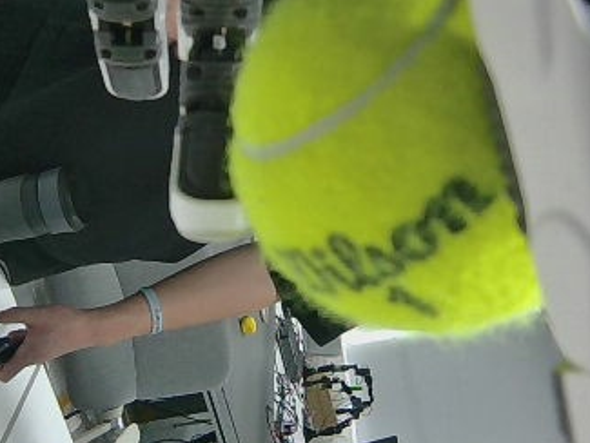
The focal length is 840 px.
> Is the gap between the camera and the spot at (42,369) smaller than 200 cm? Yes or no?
yes
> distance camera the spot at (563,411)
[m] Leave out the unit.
0.091
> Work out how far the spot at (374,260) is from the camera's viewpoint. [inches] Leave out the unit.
4.1
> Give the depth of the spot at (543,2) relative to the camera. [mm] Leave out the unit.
71
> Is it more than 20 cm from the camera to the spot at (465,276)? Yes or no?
no
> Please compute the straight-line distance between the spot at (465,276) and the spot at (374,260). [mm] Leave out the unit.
11
